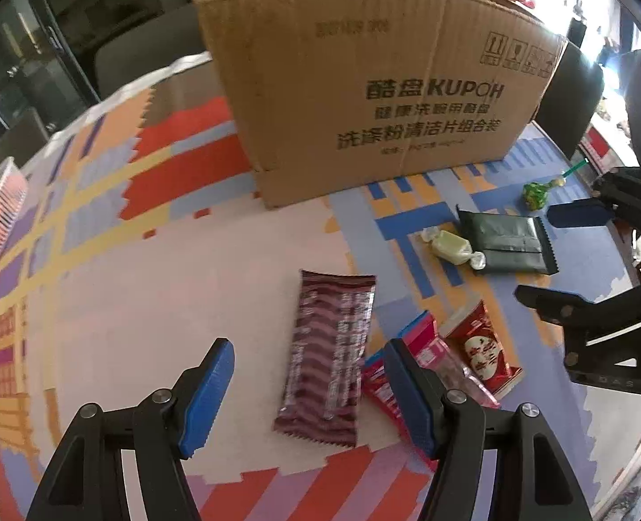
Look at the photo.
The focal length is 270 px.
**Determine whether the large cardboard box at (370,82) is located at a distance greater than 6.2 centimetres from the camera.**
Yes

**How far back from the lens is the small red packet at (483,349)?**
12.9 centimetres

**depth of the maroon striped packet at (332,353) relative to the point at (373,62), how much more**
3.7 centimetres

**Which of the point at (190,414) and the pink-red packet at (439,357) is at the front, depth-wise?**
The point at (190,414)

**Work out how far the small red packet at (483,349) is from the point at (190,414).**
14.6 centimetres

